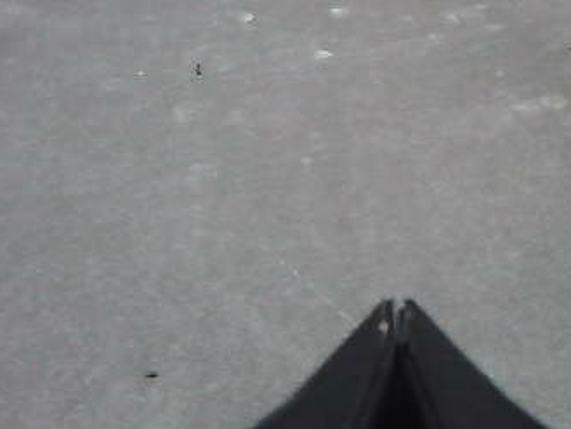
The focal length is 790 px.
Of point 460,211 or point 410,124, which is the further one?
point 410,124

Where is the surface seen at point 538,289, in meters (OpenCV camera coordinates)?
(0.100, 0.030, 0.303)

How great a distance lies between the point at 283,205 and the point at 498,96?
0.15 meters

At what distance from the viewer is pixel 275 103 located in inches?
17.61

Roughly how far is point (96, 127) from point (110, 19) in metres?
0.15

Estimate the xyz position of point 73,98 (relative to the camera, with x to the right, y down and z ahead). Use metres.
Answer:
(-0.120, -0.067, 0.471)

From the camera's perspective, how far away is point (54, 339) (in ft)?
1.02

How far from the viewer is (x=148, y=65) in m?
0.50

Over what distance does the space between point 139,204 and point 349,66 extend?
0.17m

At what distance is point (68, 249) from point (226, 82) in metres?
0.16

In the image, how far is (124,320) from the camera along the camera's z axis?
314 millimetres

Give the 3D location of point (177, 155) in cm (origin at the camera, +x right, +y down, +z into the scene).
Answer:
(-5.4, -3.0, 41.1)

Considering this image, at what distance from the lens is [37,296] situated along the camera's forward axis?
33.0cm

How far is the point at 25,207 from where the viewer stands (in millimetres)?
383

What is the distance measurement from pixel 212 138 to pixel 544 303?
0.20 metres

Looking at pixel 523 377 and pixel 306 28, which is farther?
pixel 306 28

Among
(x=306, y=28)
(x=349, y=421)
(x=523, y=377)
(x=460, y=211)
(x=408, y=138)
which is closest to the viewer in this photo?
(x=349, y=421)

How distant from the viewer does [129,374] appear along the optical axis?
0.957 feet

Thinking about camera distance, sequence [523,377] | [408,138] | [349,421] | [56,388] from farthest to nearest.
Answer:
[408,138] > [56,388] > [523,377] > [349,421]

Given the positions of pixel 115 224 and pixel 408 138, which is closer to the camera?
pixel 115 224

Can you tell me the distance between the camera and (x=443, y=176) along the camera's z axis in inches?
14.71

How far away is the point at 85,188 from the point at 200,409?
15.5cm

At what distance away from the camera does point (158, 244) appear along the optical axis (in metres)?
0.35
